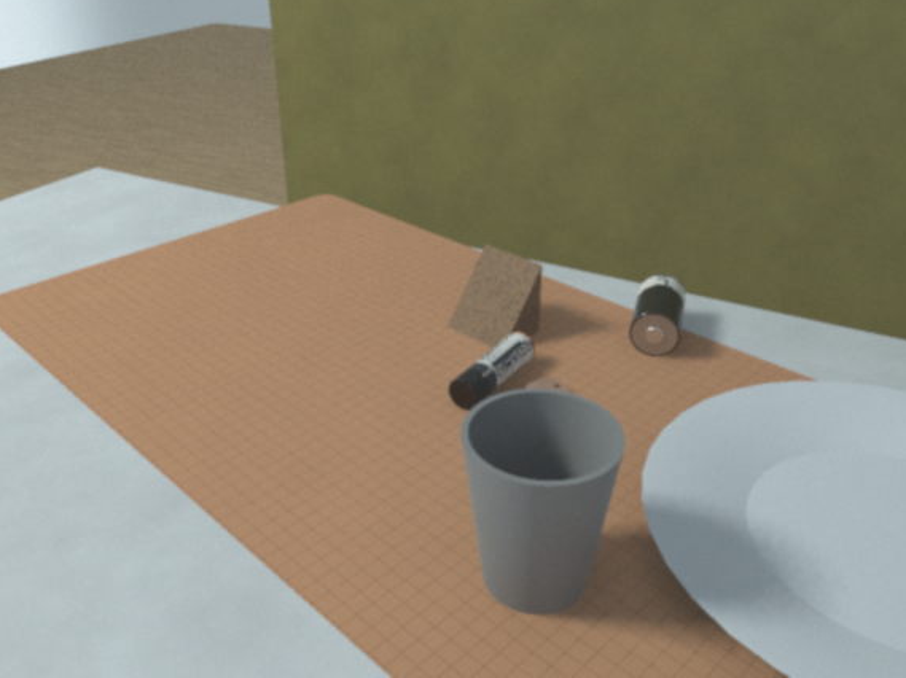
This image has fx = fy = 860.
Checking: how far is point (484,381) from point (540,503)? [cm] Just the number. 18.1
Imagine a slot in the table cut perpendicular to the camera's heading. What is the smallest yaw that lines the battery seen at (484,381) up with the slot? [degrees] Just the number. 56
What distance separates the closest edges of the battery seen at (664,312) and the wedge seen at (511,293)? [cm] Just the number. 6.2
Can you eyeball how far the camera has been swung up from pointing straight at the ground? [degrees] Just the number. 60
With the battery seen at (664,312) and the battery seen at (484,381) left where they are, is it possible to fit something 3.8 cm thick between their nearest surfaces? yes
